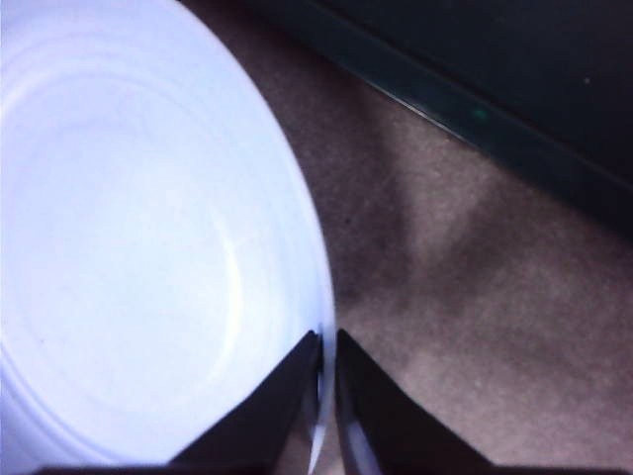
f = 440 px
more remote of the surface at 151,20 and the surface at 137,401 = surface at 137,401
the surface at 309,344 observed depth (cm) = 10.8
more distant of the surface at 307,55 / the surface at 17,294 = surface at 17,294
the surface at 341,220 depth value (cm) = 13.2
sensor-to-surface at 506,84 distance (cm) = 10.8
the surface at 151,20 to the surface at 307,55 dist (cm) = 4.3
